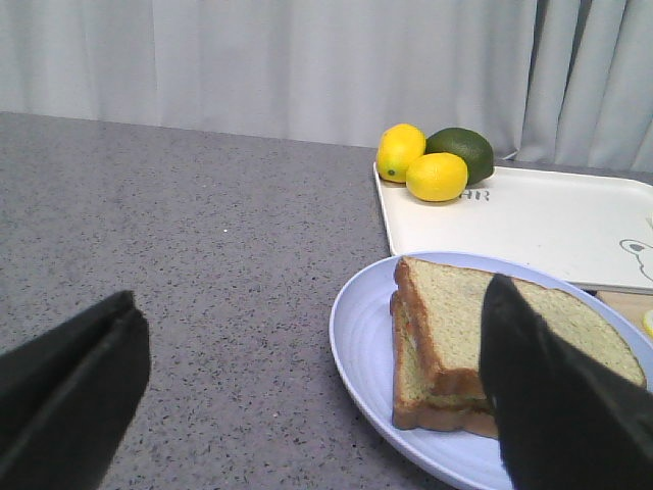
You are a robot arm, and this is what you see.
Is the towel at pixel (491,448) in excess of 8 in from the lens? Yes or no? The camera can't see the towel from here.
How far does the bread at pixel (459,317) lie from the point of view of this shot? Roughly 12.3 in.
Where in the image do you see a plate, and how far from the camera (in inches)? (367,348), 14.0 in
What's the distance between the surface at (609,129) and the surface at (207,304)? approx 25.2 in
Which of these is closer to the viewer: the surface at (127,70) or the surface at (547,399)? The surface at (547,399).
